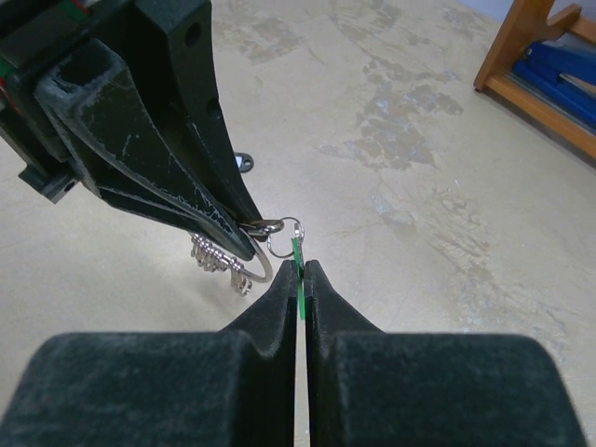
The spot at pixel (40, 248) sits 314 millimetres from the camera.
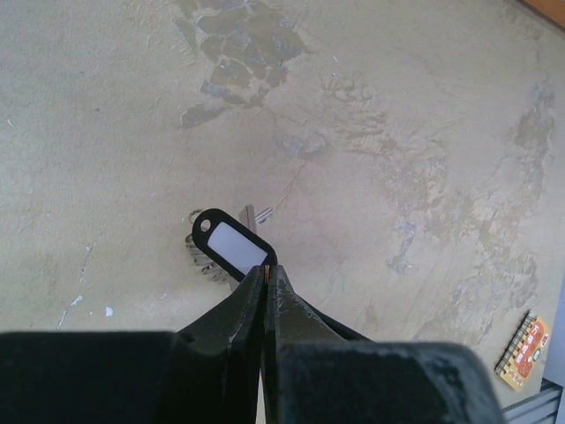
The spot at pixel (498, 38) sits 370 millimetres from the camera.
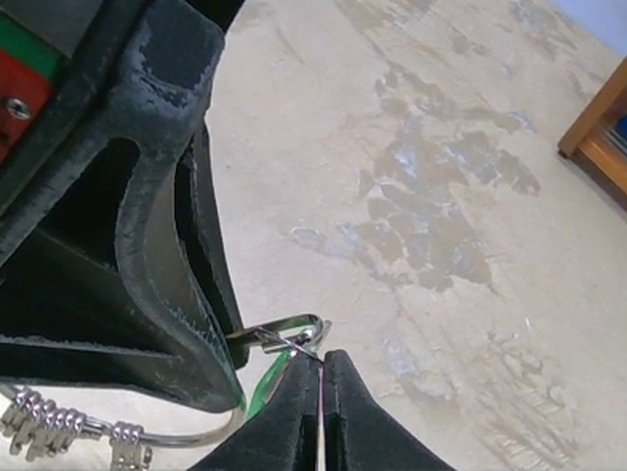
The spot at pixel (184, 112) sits 71 millimetres from the camera.
